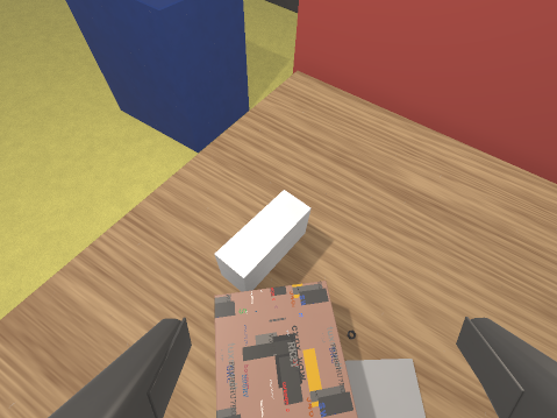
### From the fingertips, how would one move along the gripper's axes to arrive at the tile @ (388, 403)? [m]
right by 0.095 m, down by 0.248 m, forward by 0.130 m

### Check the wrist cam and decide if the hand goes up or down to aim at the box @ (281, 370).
down

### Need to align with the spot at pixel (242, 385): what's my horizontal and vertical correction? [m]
left by 0.059 m, down by 0.180 m

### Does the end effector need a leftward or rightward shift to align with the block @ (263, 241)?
left

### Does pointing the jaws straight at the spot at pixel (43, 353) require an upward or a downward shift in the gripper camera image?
down

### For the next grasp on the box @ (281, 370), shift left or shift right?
left

